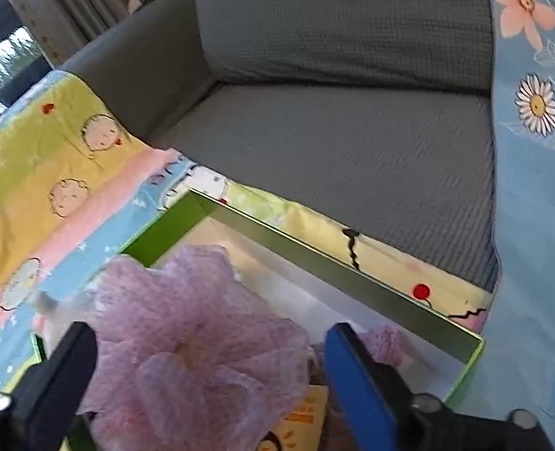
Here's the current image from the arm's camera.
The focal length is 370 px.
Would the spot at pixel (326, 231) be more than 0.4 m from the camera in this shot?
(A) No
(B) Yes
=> (A) No
